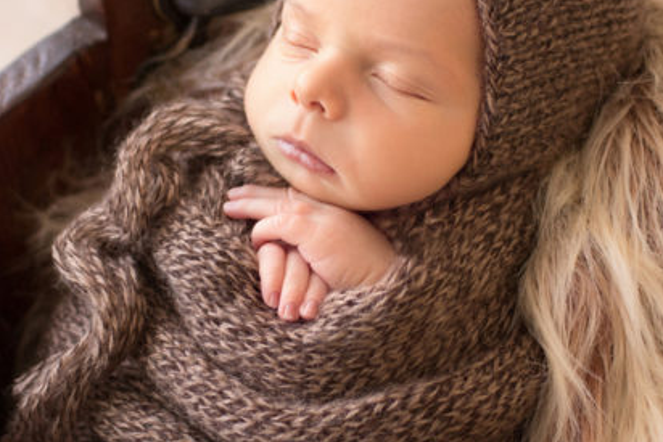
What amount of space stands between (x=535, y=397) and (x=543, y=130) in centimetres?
14

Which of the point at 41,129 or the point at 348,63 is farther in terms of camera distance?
the point at 41,129

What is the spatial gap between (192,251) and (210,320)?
1.5 inches

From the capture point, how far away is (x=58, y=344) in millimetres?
768

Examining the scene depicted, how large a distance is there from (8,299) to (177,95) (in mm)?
157

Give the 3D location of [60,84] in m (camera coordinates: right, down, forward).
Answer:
(-0.15, -0.08, 0.83)

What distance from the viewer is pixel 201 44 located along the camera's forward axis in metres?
0.90

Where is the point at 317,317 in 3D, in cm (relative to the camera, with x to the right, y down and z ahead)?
(-1, 5, 70)

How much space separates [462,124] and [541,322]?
0.36 feet

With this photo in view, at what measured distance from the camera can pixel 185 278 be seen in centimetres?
73

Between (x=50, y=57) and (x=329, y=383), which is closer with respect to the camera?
(x=329, y=383)

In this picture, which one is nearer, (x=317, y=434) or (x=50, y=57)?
(x=317, y=434)

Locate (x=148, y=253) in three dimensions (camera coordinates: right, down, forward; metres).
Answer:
(-0.10, 0.02, 0.76)

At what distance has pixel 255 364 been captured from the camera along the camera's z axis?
705 mm

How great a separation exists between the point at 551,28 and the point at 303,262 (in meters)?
0.17

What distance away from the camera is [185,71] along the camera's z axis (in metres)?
0.88

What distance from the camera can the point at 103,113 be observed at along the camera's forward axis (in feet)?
2.87

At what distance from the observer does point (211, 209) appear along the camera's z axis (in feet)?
2.46

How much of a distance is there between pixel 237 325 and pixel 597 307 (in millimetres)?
182

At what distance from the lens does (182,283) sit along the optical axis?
0.73 meters

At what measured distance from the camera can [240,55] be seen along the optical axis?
859 mm
